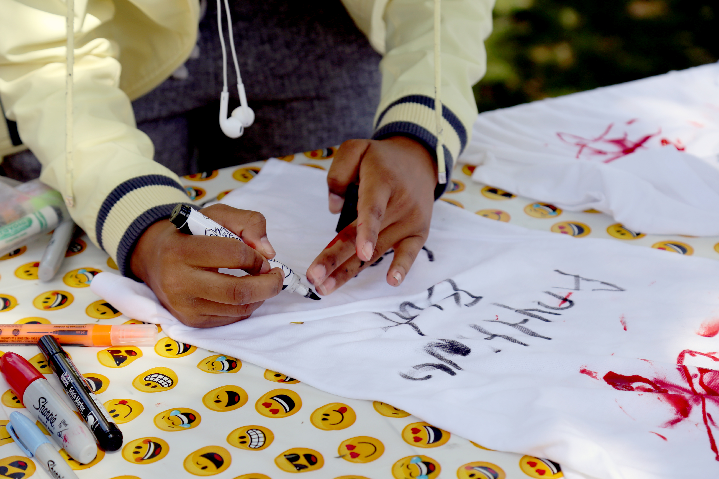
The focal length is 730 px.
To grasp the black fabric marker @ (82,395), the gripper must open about 1.7 cm.
